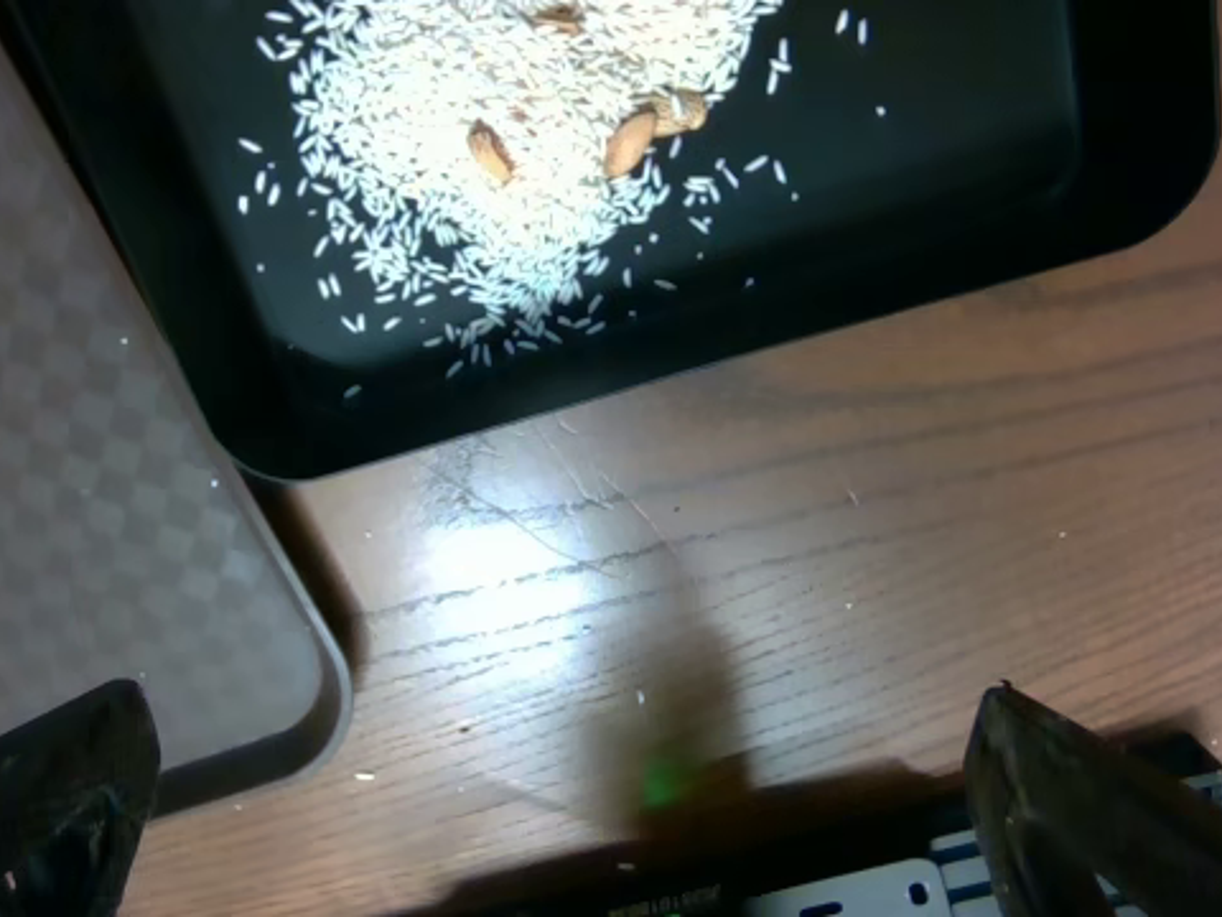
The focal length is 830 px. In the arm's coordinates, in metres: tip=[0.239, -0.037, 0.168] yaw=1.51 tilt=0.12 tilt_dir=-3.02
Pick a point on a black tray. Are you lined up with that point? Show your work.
Black tray: pixel (996, 138)
Where the gripper would land: (565, 392)
Offset right in the image ≈ 0.123 m
Offset up in the image ≈ 0.079 m
Image right, in the arm's axes = (cos(yaw), sin(yaw)) = (cos(1.51), sin(1.51)) = (0.061, 0.998)
Image up, in the arm's axes = (-sin(yaw), cos(yaw)) = (-0.998, 0.061)
Move = offset right * image right + offset up * image up = 0.123 * (0.061, 0.998) + 0.079 * (-0.998, 0.061) = (-0.071, 0.128) m
New position = tip + move = (0.239, -0.037) + (-0.071, 0.128) = (0.168, 0.091) m
Length of the move = sqrt((-0.071)^2 + 0.128^2) = 0.146 m
Lined up (within 0.02 m)? 0.146 >= 0.02, so no
